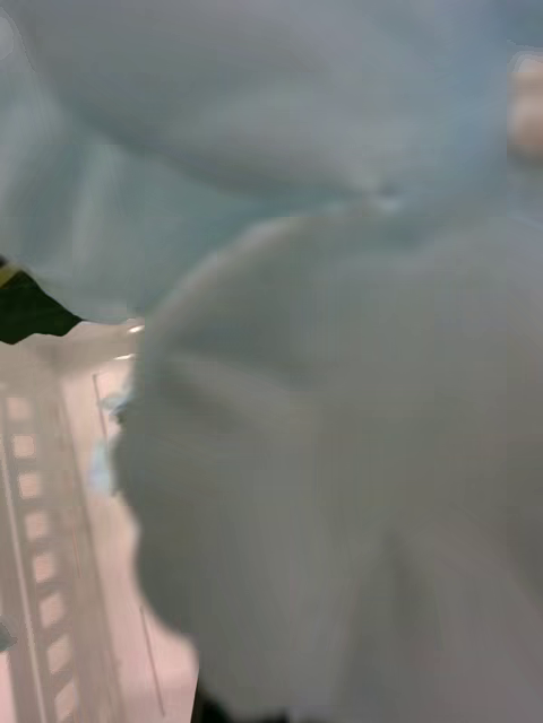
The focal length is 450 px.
- Is the camera more than 0.5 m away from the spot at (149, 684)?
A. No B. Yes
- A.
- Tell me how far into the scene the spot at (37, 372) sits, measured from the camera.
A. 0.507 m B. 0.329 m C. 0.214 m
- B.
- Estimate the true distance between the spot at (108, 671) and the spot at (18, 628).
A. 0.046 m B. 0.097 m
- B.
- I'd like the distance from the camera to the spot at (18, 628).
A. 0.236 m B. 0.145 m
- A.
